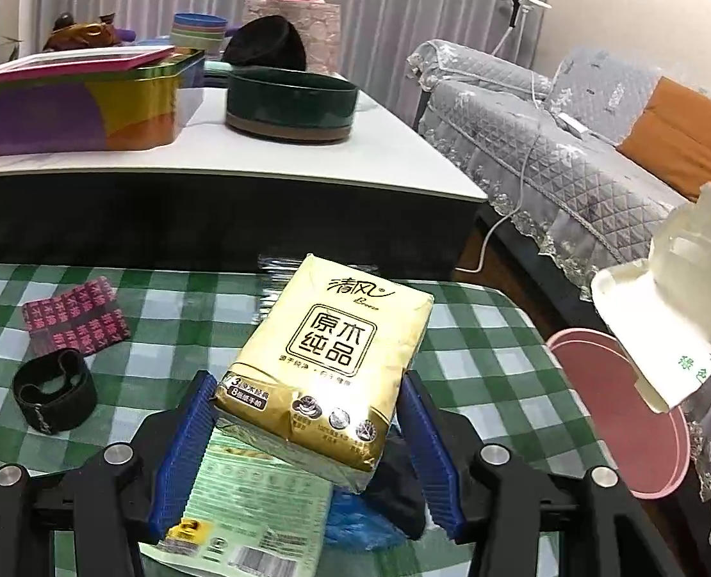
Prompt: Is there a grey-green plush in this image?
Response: no

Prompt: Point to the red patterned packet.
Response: (77,316)

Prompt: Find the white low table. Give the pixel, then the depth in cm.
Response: (194,162), 28.6 centimetres

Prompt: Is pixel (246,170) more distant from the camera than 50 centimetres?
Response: no

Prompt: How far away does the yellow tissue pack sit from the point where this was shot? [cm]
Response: about 11.6 centimetres

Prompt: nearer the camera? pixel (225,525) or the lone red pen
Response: I can't answer that: there isn't a lone red pen in the photo.

